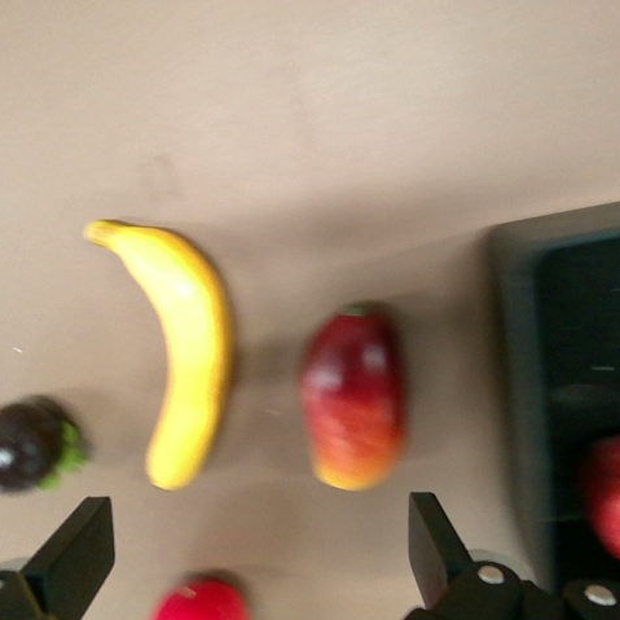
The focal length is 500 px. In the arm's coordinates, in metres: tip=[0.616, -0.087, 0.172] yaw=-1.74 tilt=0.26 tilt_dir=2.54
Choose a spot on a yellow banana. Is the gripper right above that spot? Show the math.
Yellow banana: at (187, 350)
Spot straight below the gripper: (308, 325)
Gap right in the picture ≈ -0.071 m
Gap up in the picture ≈ -0.005 m
Picture right, in the arm's axes = (cos(yaw), sin(yaw)) = (cos(-1.74), sin(-1.74)) = (-0.168, -0.986)
Picture up, in the arm's axes = (-sin(yaw), cos(yaw)) = (0.986, -0.168)
Move = gap right * picture right + gap up * picture up = -0.071 * (-0.168, -0.986) + (-0.005) * (0.986, -0.168) = (0.007, 0.071) m
New position = tip + move = (0.616, -0.087) + (0.007, 0.071) = (0.623, -0.016) m
Distance to move = sqrt(0.007^2 + 0.071^2) = 0.071 m
Lined up (within 0.02 m)? 0.071 >= 0.02, so no
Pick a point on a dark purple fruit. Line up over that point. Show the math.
Dark purple fruit: at (18, 447)
Spot straight below the gripper: (308, 325)
Gap right in the picture ≈ -0.187 m
Gap up in the picture ≈ -0.069 m
Picture right, in the arm's axes = (cos(yaw), sin(yaw)) = (cos(-1.74), sin(-1.74)) = (-0.168, -0.986)
Picture up, in the arm's axes = (-sin(yaw), cos(yaw)) = (0.986, -0.168)
Move = gap right * picture right + gap up * picture up = -0.187 * (-0.168, -0.986) + (-0.069) * (0.986, -0.168) = (-0.037, 0.196) m
New position = tip + move = (0.616, -0.087) + (-0.037, 0.196) = (0.579, 0.109) m
Distance to move = sqrt((-0.037)^2 + 0.196^2) = 0.199 m
Lined up already (within 0.02 m)? 0.199 >= 0.02, so no
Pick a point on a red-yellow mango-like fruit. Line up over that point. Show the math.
Red-yellow mango-like fruit: at (352, 398)
Spot straight below the gripper: (308, 325)
Gap right in the picture ≈ 0.029 m
Gap up in the picture ≈ -0.023 m
Picture right, in the arm's axes = (cos(yaw), sin(yaw)) = (cos(-1.74), sin(-1.74)) = (-0.168, -0.986)
Picture up, in the arm's axes = (-sin(yaw), cos(yaw)) = (0.986, -0.168)
Move = gap right * picture right + gap up * picture up = 0.029 * (-0.168, -0.986) + (-0.023) * (0.986, -0.168) = (-0.028, -0.025) m
New position = tip + move = (0.616, -0.087) + (-0.028, -0.025) = (0.588, -0.112) m
Distance to move = sqrt((-0.028)^2 + (-0.025)^2) = 0.038 m
Lined up already (within 0.02 m)? 0.038 >= 0.02, so no
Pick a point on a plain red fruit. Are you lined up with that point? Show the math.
Plain red fruit: at (202, 602)
Spot straight below the gripper: (308, 325)
Gap right in the picture ≈ -0.079 m
Gap up in the picture ≈ -0.207 m
Picture right, in the arm's axes = (cos(yaw), sin(yaw)) = (cos(-1.74), sin(-1.74)) = (-0.168, -0.986)
Picture up, in the arm's axes = (-sin(yaw), cos(yaw)) = (0.986, -0.168)
Move = gap right * picture right + gap up * picture up = -0.079 * (-0.168, -0.986) + (-0.207) * (0.986, -0.168) = (-0.191, 0.113) m
New position = tip + move = (0.616, -0.087) + (-0.191, 0.113) = (0.425, 0.026) m
Distance to move = sqrt((-0.191)^2 + 0.113^2) = 0.222 m
Lined up (within 0.02 m)? 0.222 >= 0.02, so no
